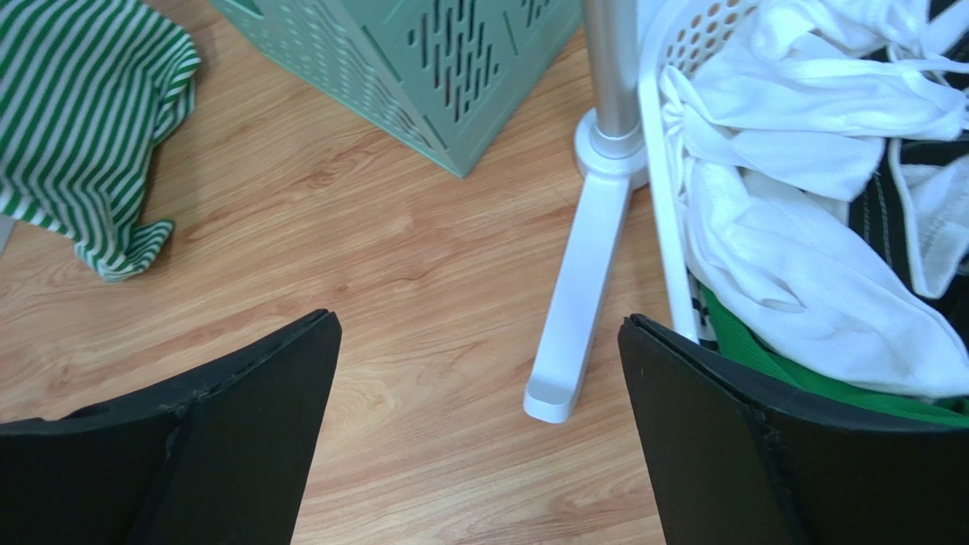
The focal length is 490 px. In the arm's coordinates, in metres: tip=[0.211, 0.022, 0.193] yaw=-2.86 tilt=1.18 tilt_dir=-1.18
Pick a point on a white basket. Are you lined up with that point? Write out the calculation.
White basket: at (661, 170)
Where the gripper would land, going straight down: (545, 371)
Offset right in the image ≈ 0.070 m
Offset up in the image ≈ 0.092 m
Image right, in the arm's axes = (cos(yaw), sin(yaw)) = (cos(-2.86), sin(-2.86)) = (-0.961, -0.278)
Image up, in the arm's axes = (-sin(yaw), cos(yaw)) = (0.278, -0.961)
Move = offset right × image right + offset up × image up = 0.070 × (-0.961, -0.278) + 0.092 × (0.278, -0.961) = (-0.042, -0.108) m
Target = tip + move = (0.211, 0.022) + (-0.042, -0.108) = (0.169, -0.086) m
Length of the move = √((-0.042)² + (-0.108)²) = 0.116 m
Lined up (within 0.02 m)? 0.116 ≥ 0.02, so no
